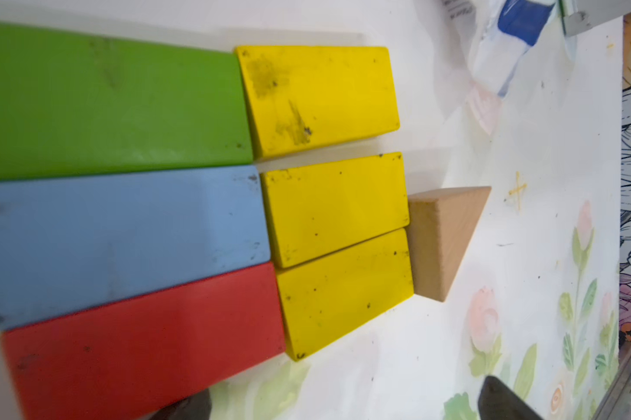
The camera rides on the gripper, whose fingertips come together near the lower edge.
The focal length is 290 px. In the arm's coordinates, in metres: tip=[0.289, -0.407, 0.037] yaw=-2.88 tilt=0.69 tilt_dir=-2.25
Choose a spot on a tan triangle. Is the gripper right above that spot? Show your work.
Tan triangle: pixel (440, 241)
Spot straight below the gripper: (307, 356)
Offset right in the image: about 0.047 m
Offset up in the image: about 0.044 m
Image right, in the arm's axes = (cos(yaw), sin(yaw)) = (cos(-2.88), sin(-2.88)) = (-0.966, -0.259)
Image up, in the arm's axes = (-sin(yaw), cos(yaw)) = (0.259, -0.966)
Move = offset right * image right + offset up * image up = 0.047 * (-0.966, -0.259) + 0.044 * (0.259, -0.966) = (-0.034, -0.055) m
Goal = tip + move = (0.289, -0.407) + (-0.034, -0.055) = (0.255, -0.462) m
Length of the move = sqrt((-0.034)^2 + (-0.055)^2) = 0.065 m
Lined up (within 0.02 m)? 0.065 >= 0.02, so no
